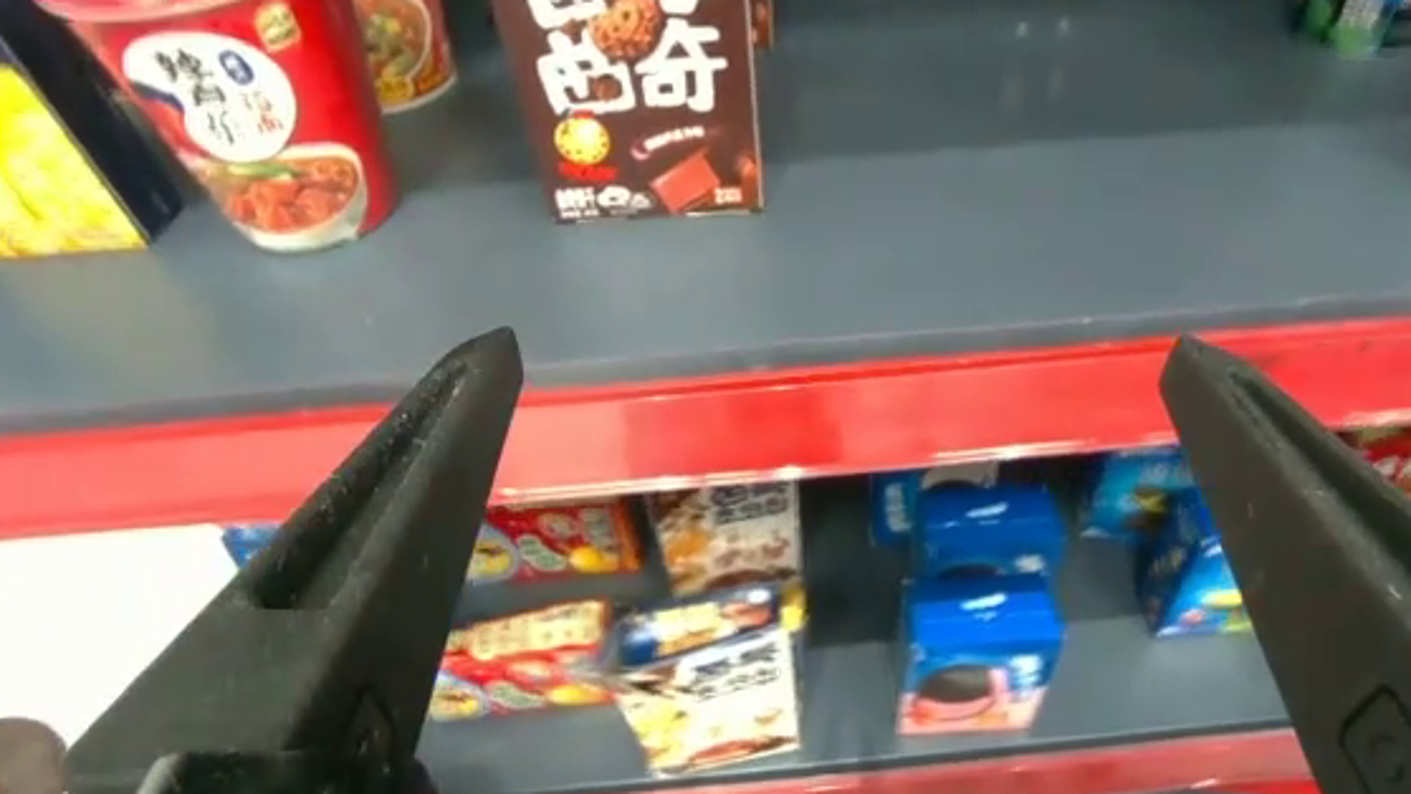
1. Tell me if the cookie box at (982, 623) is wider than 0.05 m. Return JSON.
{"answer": true}
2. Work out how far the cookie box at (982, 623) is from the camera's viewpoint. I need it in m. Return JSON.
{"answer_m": 0.511}
